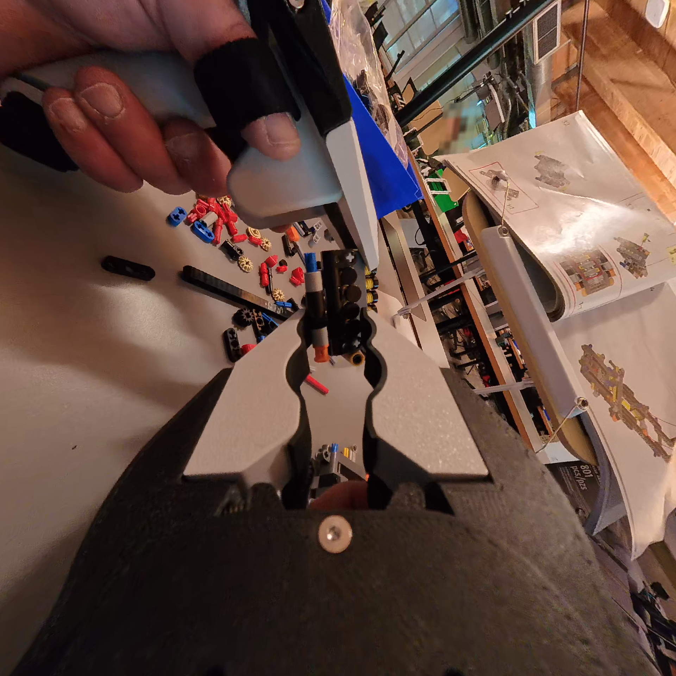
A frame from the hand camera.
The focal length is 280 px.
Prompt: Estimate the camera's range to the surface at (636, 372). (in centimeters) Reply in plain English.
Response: About 30.5 cm.

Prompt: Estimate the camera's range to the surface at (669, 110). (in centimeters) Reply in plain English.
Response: About 340.4 cm.

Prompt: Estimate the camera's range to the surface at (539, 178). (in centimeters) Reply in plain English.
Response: About 33.9 cm.

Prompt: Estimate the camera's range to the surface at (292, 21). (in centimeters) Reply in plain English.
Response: About 9.6 cm.

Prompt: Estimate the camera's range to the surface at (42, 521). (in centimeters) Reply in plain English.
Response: About 10.0 cm.

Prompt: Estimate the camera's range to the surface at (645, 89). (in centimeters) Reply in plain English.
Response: About 357.0 cm.

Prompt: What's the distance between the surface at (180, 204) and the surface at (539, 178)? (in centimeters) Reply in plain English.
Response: 39.0 cm or so.

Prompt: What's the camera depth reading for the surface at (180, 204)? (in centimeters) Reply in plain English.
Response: Roughly 20.0 cm.

